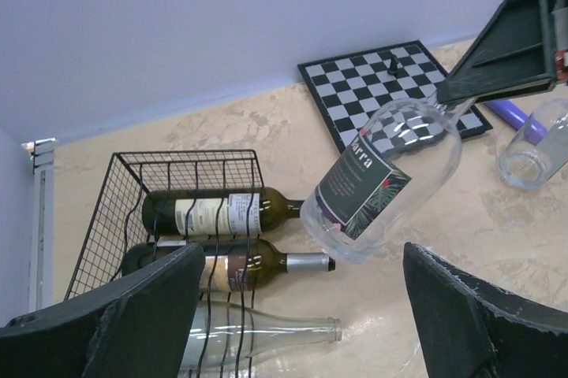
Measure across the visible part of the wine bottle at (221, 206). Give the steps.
Real size ≈ 6.7 cm
Edges: (221, 190), (223, 234)
Size in pixels = √((223 - 221)² + (234 - 190)²) = 44 px
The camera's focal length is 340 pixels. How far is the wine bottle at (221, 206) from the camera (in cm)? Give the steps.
Depth = focal length × real size / size in pixels = 340 × 6.7 / 44 = 51.8 cm
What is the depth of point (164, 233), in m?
0.518
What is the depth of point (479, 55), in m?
0.257
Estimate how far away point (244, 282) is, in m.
0.460
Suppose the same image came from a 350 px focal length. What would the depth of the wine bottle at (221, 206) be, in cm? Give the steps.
Depth = focal length × real size / size in pixels = 350 × 6.7 / 44 = 53.3 cm
